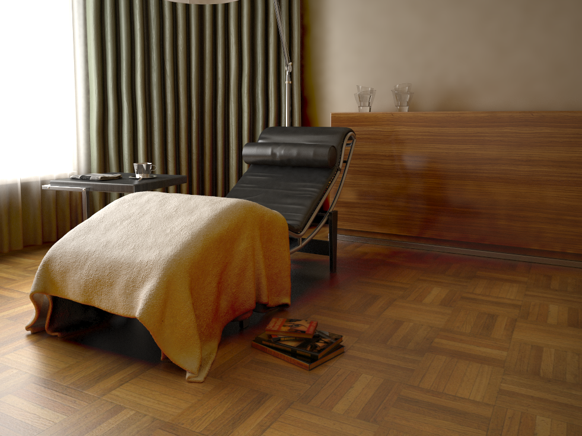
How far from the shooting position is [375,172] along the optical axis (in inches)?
138

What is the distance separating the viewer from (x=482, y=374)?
1773mm

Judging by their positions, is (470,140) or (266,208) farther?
(470,140)

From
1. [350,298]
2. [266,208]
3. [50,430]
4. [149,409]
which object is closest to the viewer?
[50,430]

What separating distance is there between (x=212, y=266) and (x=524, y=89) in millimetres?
2563

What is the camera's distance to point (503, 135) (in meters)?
3.10

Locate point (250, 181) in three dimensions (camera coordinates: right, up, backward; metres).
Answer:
(-0.24, 0.21, -3.02)

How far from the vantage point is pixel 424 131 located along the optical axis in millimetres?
3312

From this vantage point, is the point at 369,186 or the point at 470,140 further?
the point at 369,186

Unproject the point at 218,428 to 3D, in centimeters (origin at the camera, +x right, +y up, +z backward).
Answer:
(-20, -56, -147)

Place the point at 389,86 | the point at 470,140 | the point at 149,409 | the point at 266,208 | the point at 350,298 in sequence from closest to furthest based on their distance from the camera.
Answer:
the point at 149,409, the point at 266,208, the point at 350,298, the point at 470,140, the point at 389,86

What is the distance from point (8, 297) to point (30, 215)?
98 centimetres

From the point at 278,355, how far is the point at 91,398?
61 centimetres

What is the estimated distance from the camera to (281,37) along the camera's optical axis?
10.7ft

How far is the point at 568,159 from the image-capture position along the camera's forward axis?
2.96 meters

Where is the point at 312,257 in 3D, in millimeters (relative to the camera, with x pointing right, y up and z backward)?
(134, -242, -3234)

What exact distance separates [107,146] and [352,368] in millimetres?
2590

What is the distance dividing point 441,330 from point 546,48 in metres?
2.19

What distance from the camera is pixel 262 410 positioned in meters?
1.55

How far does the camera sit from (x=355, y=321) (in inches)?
87.3

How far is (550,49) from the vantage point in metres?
3.29

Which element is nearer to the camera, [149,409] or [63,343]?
[149,409]

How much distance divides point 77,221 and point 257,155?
1.46 metres
